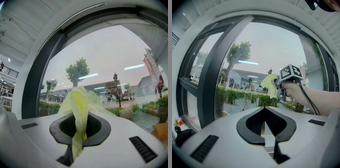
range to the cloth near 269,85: 340 millimetres
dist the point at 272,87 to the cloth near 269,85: 25 millimetres
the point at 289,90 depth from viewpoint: 188 millimetres
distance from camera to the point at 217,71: 366 millimetres
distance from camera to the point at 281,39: 2613 millimetres
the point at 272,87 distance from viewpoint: 322 millimetres
